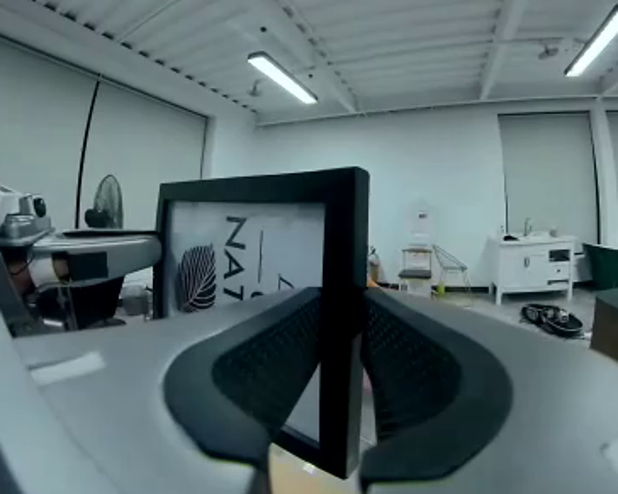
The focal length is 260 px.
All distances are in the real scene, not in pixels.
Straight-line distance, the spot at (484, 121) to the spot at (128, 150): 487 centimetres.
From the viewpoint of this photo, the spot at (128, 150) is 281 centimetres away.
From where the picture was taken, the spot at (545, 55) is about 121 centimetres away.
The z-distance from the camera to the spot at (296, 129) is 411 centimetres.
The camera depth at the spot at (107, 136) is 253 centimetres.
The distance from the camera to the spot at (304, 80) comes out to 289 centimetres.
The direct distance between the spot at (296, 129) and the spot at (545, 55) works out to 373 centimetres.
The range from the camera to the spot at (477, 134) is 287 centimetres.
